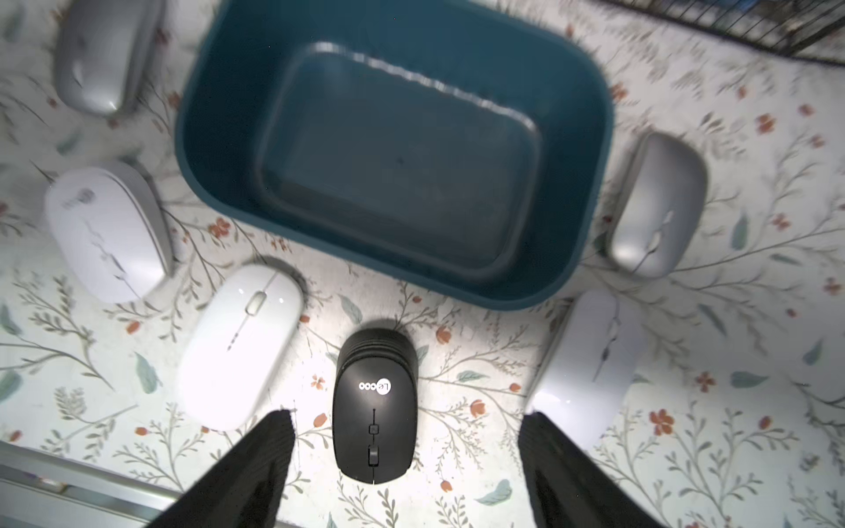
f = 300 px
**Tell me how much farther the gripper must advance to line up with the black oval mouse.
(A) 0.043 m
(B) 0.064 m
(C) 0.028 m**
B

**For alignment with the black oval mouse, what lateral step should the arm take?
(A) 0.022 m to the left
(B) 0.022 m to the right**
A

